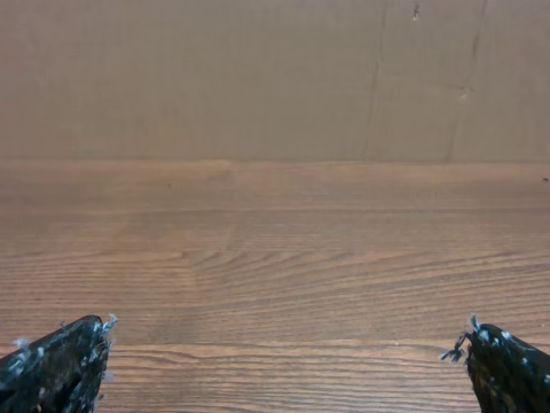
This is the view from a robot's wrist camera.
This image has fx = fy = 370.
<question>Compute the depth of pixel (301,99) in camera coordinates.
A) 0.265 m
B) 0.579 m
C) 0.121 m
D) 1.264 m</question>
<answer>B)</answer>
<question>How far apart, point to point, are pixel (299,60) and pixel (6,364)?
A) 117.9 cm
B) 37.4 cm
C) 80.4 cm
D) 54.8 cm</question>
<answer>D)</answer>
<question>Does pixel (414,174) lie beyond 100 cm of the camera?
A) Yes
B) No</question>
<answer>B)</answer>
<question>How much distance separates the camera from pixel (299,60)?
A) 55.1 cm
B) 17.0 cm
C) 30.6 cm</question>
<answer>A)</answer>
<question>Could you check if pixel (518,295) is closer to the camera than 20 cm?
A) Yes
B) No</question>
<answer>B)</answer>
